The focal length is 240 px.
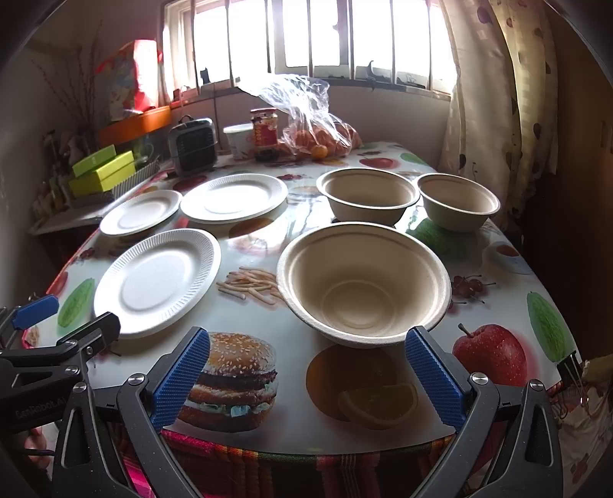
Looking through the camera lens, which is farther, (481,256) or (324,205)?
(324,205)

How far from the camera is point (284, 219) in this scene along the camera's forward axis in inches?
12.38

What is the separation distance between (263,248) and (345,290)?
4.27 inches

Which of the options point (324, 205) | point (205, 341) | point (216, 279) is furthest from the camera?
point (324, 205)

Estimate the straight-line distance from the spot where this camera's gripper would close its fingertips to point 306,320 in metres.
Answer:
0.005

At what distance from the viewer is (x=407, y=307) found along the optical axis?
0.185 m

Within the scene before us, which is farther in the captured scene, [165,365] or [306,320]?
[306,320]

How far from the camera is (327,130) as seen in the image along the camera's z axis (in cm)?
51.2

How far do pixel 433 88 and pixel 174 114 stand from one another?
981 millimetres

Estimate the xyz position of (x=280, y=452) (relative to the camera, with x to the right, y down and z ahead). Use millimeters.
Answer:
(-16, 118, 110)

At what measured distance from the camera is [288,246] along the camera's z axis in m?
0.191

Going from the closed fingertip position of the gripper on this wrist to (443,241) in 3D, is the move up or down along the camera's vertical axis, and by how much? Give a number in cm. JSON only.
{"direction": "up", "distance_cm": 6.1}

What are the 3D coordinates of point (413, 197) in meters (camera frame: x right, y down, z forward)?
(0.131, -0.076, 0.258)

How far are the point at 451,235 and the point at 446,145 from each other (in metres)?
0.598

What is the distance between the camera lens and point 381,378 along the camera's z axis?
0.146 meters

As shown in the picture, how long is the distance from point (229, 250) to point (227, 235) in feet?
0.114

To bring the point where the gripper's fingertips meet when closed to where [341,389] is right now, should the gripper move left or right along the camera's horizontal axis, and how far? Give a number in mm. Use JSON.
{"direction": "right", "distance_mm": 23}

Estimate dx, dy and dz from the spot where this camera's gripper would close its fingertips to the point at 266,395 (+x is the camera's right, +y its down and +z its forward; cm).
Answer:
(-2.8, 5.5, 1.2)

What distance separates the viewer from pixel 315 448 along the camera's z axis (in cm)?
11.2

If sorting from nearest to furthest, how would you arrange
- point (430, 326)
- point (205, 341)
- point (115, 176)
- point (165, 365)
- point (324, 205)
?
1. point (165, 365)
2. point (205, 341)
3. point (430, 326)
4. point (324, 205)
5. point (115, 176)

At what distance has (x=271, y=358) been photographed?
0.539ft

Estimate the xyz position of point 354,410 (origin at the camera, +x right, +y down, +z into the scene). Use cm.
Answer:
(3.2, 9.8, 13.0)

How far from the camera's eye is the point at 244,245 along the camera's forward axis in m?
0.272

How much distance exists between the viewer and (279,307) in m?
0.203

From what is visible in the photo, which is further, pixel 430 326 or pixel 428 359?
pixel 430 326

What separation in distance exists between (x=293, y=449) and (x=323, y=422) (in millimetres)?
27

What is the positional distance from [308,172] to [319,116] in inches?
8.17
